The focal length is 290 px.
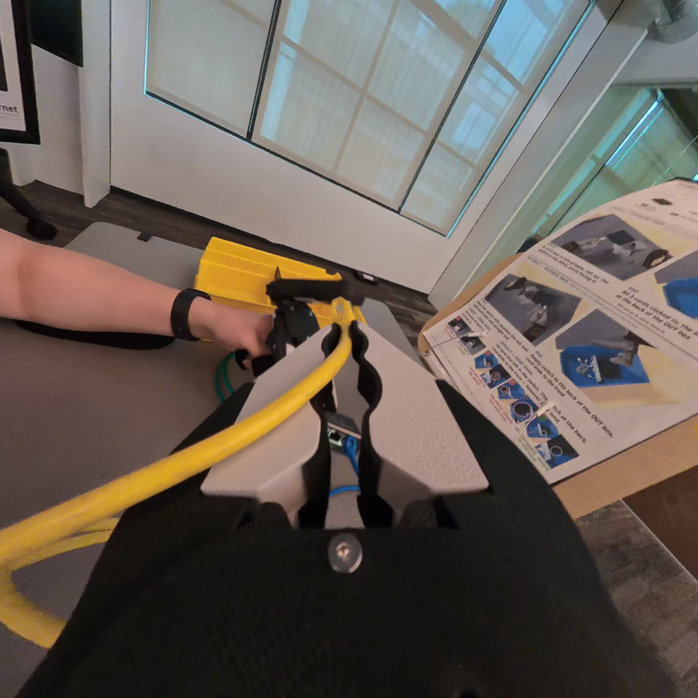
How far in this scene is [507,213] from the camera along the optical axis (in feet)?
9.864

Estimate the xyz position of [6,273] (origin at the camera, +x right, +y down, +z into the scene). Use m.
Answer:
(-0.393, -0.087, 0.336)

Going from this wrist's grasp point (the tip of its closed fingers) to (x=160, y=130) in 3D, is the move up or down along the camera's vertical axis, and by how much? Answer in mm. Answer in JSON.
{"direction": "up", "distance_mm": 1613}

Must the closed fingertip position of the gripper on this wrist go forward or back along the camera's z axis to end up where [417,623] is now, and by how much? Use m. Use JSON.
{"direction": "back", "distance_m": 0.111}

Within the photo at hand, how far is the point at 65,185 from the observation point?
2065 millimetres

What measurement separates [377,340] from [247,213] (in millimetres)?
2990

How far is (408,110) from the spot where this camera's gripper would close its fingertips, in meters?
3.233

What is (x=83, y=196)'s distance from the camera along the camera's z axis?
2108mm

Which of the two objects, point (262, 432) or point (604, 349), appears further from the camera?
point (604, 349)

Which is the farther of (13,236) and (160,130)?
(160,130)

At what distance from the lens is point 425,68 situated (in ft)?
7.937

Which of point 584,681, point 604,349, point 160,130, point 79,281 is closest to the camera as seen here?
point 584,681

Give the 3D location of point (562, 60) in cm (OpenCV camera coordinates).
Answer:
(186.5, -252.3, 255.8)

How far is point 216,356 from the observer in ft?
1.572

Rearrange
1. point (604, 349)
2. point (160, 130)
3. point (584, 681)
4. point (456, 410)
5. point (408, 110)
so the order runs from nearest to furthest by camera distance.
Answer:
point (584, 681) < point (456, 410) < point (604, 349) < point (160, 130) < point (408, 110)

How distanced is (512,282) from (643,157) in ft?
15.930

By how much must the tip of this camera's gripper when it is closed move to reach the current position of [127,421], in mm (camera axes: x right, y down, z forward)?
(-256, 96, 186)

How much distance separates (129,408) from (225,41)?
2839 millimetres

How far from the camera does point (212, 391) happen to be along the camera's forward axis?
42.1 centimetres

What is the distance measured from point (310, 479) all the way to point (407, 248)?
3533 millimetres

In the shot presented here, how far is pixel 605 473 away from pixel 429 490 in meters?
0.341

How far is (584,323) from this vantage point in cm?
35.8

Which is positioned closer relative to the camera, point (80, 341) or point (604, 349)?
point (604, 349)

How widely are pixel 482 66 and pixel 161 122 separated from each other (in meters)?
2.662

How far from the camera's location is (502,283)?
46.1 centimetres

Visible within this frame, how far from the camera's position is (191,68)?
206.5 cm

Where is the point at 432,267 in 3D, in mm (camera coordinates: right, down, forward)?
(1019, -1002, 3578)
